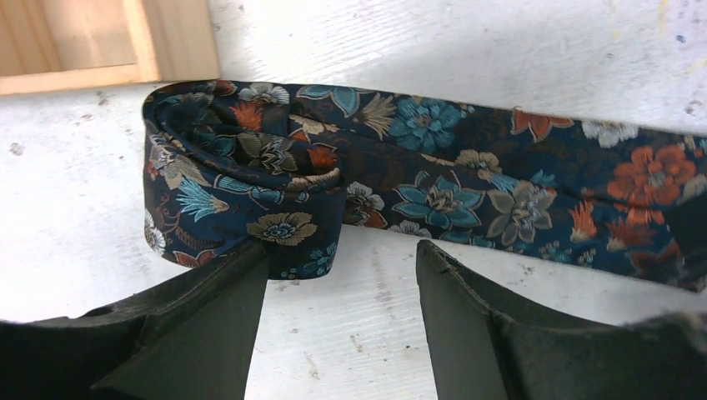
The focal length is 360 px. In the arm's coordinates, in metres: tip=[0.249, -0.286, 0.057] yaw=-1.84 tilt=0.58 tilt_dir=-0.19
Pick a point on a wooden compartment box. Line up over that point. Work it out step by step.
Wooden compartment box: at (77, 43)
Going straight down, the gripper lands at: (340, 238)
Gap right in the image ≈ -0.129 m
Gap up in the image ≈ 0.083 m
Image right, in the arm's axes = (cos(yaw), sin(yaw)) = (cos(-1.84), sin(-1.84)) = (-0.266, -0.964)
Image up, in the arm's axes = (-sin(yaw), cos(yaw)) = (0.964, -0.266)
Move = gap right × image right + gap up × image up = -0.129 × (-0.266, -0.964) + 0.083 × (0.964, -0.266) = (0.114, 0.102) m
Target = tip + move = (0.249, -0.286) + (0.114, 0.102) = (0.363, -0.184) m
Distance to move = √(0.114² + 0.102²) = 0.153 m
Lined up before the move (within 0.02 m)? 0.153 ≥ 0.02, so no
